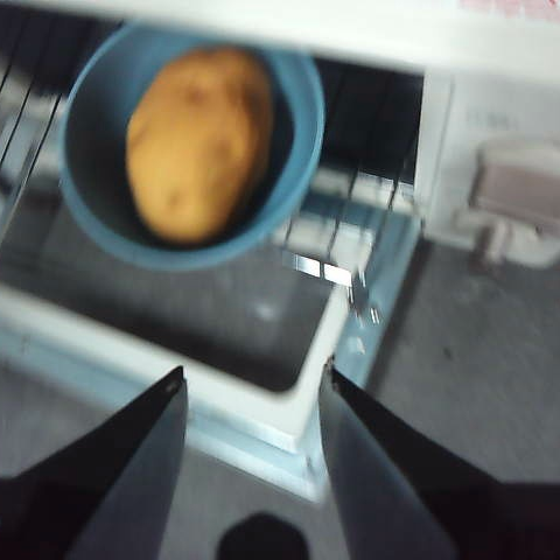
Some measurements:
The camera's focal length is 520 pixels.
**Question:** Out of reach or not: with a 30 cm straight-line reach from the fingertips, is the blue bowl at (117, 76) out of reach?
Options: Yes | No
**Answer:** No

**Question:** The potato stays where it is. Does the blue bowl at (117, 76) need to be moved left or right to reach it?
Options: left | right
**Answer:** right

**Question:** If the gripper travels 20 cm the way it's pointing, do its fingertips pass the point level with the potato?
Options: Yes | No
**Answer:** Yes

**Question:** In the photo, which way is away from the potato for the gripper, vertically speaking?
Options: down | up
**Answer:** down

